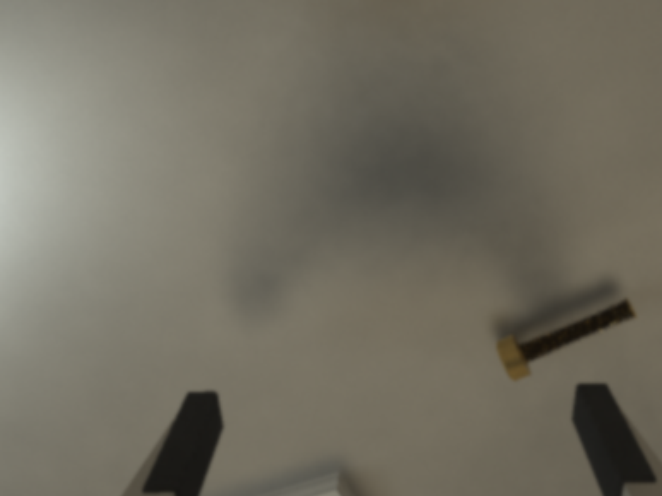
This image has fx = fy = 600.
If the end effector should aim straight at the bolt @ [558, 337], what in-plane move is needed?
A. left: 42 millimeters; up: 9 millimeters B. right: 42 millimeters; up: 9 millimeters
B
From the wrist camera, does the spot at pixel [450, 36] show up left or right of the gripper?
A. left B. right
B
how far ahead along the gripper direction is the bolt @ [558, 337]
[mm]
15 millimeters.
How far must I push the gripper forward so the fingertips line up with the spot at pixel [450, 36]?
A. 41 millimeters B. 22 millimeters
B
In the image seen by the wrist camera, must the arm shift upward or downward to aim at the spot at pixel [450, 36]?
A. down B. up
B
